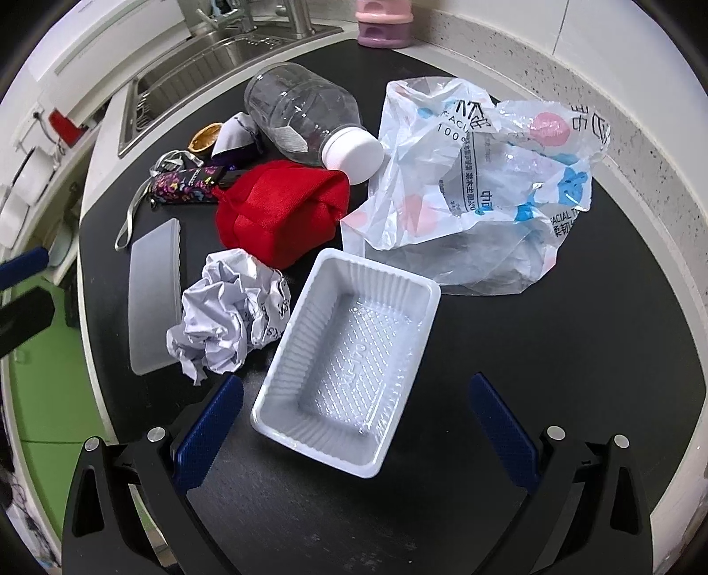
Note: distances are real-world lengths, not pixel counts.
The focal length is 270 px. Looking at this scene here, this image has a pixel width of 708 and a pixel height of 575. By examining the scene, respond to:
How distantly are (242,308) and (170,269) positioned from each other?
9.1cm

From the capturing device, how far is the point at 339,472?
4.59 inches

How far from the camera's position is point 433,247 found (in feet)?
0.370

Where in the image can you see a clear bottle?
(306, 114)

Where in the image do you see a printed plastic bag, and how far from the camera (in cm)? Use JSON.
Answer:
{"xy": [487, 189], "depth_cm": 11.5}

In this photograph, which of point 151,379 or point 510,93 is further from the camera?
point 510,93

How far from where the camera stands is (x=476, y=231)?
109 mm

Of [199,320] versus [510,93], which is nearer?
[199,320]

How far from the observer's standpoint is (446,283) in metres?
0.133

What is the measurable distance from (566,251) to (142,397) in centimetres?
30.2

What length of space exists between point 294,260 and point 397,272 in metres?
0.056

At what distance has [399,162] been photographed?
10.0 cm

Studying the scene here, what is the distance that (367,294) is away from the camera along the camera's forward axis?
0.134 meters

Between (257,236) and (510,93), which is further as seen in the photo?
(510,93)

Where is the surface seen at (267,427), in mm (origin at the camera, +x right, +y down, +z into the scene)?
(-35, 49, 93)

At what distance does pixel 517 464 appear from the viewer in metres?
0.063

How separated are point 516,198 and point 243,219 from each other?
0.131 m

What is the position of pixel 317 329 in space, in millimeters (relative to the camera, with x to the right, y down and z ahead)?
(-19, 14, 127)

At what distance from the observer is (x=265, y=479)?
0.117 meters

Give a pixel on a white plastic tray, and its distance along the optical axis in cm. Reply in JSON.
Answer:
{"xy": [349, 367], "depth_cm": 13.1}
